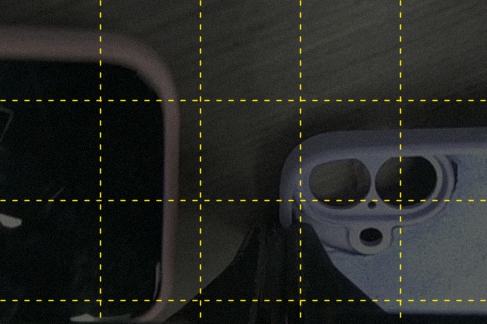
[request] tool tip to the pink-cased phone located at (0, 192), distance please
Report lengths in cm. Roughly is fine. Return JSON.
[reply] {"answer_cm": 7}
